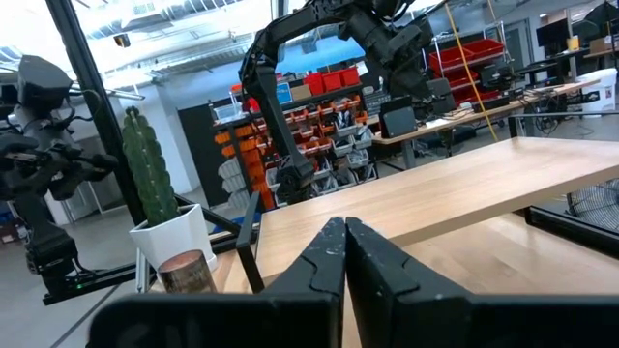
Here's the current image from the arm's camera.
* **point (x=381, y=145) distance to camera:** 241.2 cm
* **point (x=478, y=56) depth estimate:** 467.8 cm
* **nearer to lens (point (x=484, y=263) / point (x=403, y=201)):** point (x=403, y=201)
* **lens-to-point (x=582, y=151) distance:** 33.7 cm
